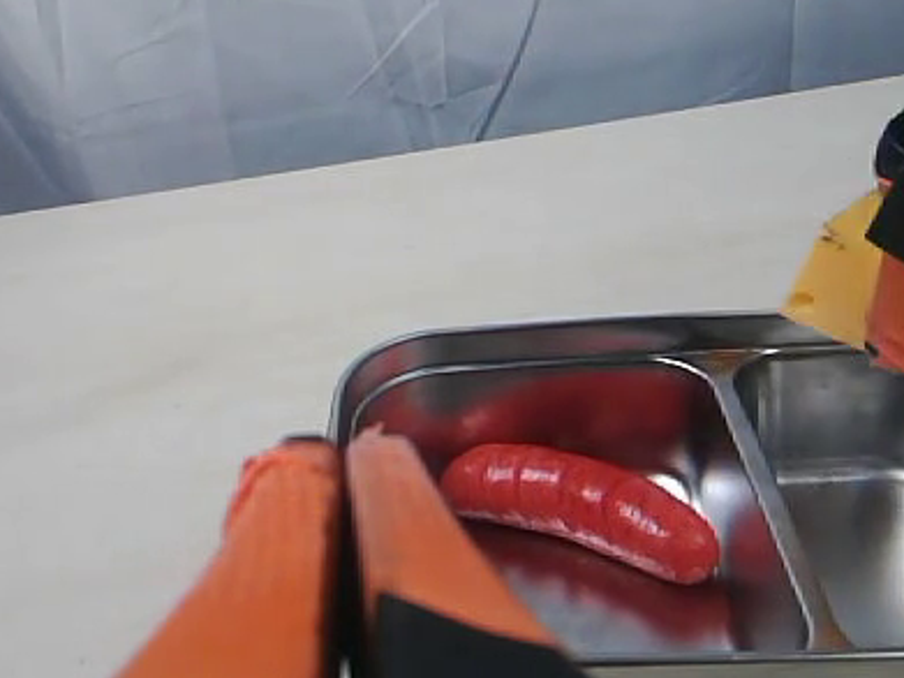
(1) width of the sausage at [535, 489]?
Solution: 1.1 in
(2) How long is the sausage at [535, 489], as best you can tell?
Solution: 3.7 in
